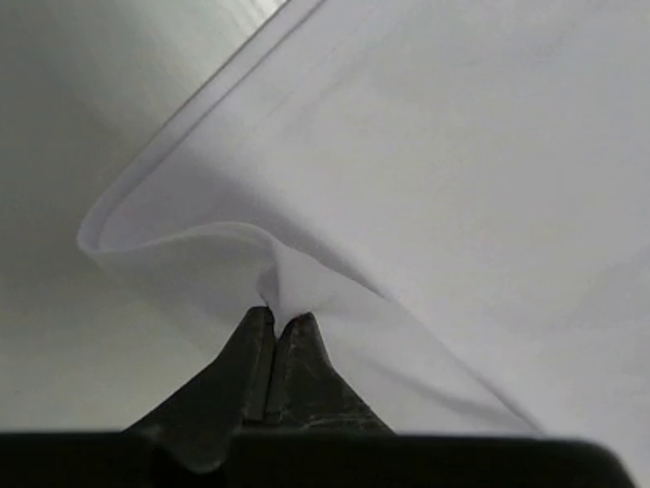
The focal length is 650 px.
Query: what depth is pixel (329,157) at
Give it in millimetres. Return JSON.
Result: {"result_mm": 198}
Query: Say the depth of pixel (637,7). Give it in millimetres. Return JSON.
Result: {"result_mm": 202}
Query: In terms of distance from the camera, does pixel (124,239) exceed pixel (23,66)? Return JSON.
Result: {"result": true}
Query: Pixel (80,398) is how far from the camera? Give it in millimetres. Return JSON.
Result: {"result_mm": 214}
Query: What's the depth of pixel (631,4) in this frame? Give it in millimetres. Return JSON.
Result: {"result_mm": 201}
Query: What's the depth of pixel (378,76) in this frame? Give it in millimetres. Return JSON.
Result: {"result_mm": 191}
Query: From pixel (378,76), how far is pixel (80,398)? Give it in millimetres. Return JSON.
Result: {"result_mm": 142}
